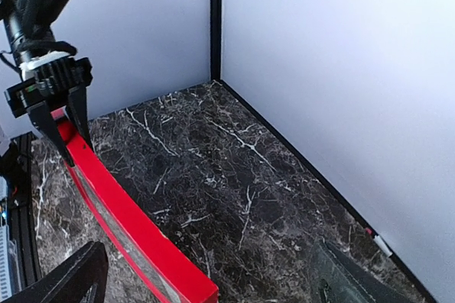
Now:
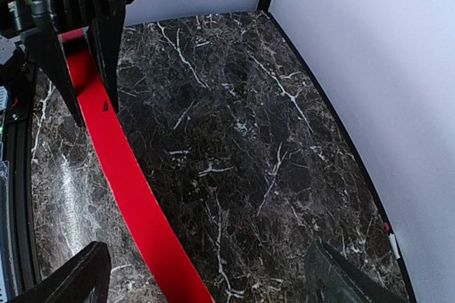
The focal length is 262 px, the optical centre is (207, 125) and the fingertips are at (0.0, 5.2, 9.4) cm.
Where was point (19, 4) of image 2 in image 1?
[24, 92]
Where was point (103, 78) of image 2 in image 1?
[81, 132]
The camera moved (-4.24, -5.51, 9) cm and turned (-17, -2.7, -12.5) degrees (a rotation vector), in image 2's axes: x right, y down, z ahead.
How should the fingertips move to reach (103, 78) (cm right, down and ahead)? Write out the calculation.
In image 1: (81, 132)
Lens distortion: too large to triangulate
Estimated depth ≈ 16.8 cm
Right of the camera ≈ -7.1 cm
Down from the camera ≈ -3.2 cm
From the fingertips = (right, down, depth) - fingertips = (-7.1, -3.2, 16.8) - (0.0, 5.2, 9.4) = (-7.1, -8.4, 7.4) cm
Between the fingers? no
